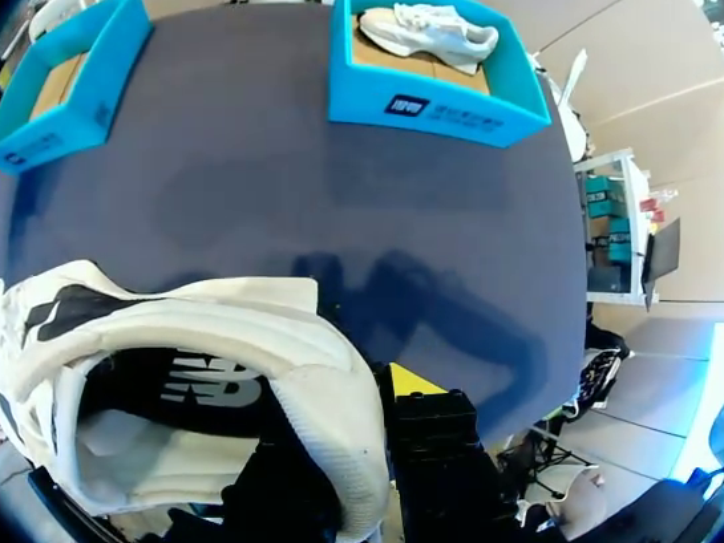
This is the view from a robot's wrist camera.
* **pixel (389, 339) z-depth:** 42 centimetres.
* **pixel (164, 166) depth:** 33 centimetres.
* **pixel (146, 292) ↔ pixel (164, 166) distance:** 19 centimetres.
